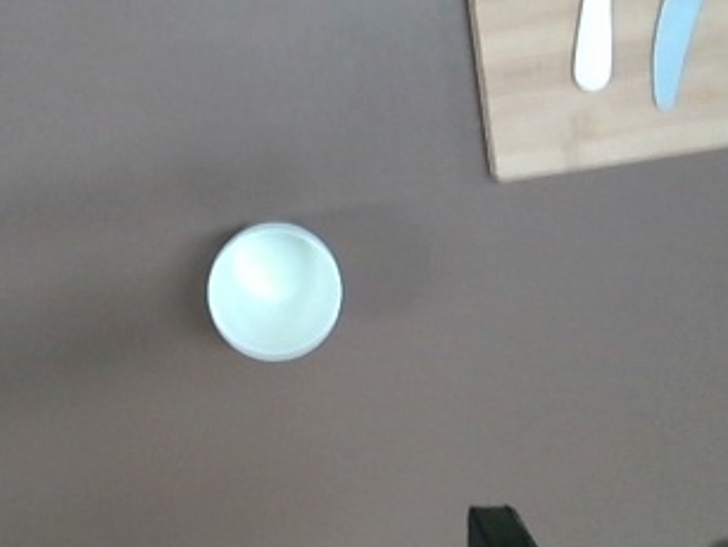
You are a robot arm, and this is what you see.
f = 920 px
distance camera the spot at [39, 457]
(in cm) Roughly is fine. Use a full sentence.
From the lens, the spot at [39, 457] is about 61 centimeters away.
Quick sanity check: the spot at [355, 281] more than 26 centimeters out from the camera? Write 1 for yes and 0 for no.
1
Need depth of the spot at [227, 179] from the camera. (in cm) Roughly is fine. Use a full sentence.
Measured from the camera, the spot at [227, 179] is 59 centimeters away.
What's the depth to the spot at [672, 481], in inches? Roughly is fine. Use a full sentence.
The distance between the lens and the spot at [672, 481] is 26 inches.
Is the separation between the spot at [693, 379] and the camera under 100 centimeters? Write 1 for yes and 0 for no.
1
